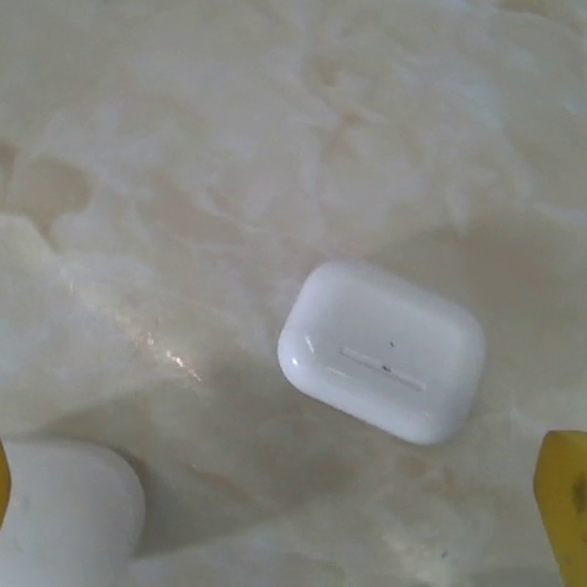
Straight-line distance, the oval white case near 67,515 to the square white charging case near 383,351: 96 millimetres.
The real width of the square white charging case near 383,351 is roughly 59 millimetres.
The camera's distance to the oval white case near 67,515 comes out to 149 millimetres.
